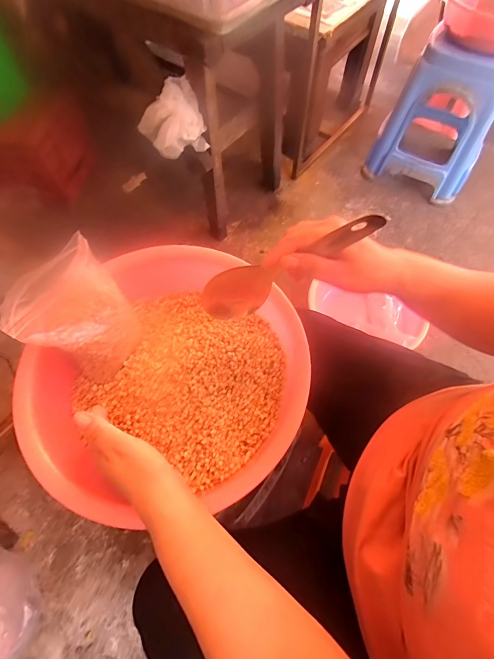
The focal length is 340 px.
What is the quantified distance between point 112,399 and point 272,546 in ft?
0.909

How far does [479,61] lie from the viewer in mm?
842

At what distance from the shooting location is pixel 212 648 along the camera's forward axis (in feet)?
0.837

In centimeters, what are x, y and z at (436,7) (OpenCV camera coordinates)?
(85.0, -144.3, 140.6)

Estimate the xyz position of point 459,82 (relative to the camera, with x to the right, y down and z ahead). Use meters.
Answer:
(0.608, -0.706, 0.906)

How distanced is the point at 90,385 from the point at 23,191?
1.002 metres

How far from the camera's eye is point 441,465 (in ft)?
0.866

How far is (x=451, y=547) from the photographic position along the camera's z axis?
22.2 centimetres

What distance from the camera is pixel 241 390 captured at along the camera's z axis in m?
0.427

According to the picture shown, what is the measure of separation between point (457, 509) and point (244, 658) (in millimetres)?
179

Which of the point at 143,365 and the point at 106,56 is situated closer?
the point at 143,365

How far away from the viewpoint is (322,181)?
121.2 centimetres

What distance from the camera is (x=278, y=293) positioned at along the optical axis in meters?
0.431

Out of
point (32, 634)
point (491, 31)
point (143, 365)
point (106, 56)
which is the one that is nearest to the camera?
point (143, 365)

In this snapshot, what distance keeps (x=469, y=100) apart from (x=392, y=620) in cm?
123.0

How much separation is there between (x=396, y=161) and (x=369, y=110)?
40.6 cm

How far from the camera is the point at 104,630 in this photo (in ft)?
2.299

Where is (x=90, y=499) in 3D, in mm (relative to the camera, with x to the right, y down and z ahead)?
(-150, 162, 343)

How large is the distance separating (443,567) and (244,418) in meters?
0.240

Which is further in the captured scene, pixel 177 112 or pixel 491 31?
pixel 491 31

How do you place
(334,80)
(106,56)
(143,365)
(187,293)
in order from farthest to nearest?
(334,80) > (106,56) > (187,293) > (143,365)

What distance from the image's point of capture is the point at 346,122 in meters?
1.402

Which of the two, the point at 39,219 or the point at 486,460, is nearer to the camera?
the point at 486,460
